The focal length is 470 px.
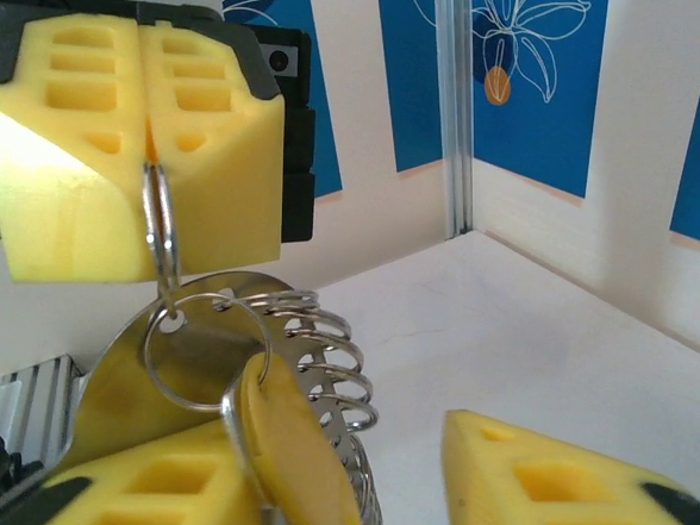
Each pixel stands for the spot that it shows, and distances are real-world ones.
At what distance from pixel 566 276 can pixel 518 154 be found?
208 mm

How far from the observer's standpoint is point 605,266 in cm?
65.2

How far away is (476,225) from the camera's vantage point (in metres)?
0.912

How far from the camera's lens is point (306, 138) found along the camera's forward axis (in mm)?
151

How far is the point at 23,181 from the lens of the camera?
0.069 metres

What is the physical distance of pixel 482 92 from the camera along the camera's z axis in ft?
2.525

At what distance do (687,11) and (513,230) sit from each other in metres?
0.408

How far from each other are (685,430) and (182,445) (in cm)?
54.9

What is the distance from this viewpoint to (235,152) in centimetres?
7.7

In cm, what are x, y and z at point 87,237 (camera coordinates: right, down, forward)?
(-3.8, -0.4, 6.8)

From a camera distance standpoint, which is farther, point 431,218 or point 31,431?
point 431,218

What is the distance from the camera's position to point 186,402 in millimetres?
78

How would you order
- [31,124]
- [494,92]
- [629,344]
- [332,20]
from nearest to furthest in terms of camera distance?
[31,124]
[629,344]
[332,20]
[494,92]

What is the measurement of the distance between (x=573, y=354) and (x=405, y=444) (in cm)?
24.4

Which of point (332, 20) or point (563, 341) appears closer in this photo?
point (563, 341)

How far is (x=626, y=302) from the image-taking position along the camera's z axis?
0.637 m

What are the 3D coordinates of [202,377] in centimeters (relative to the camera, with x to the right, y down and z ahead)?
(-2.5, 2.0, 8.1)
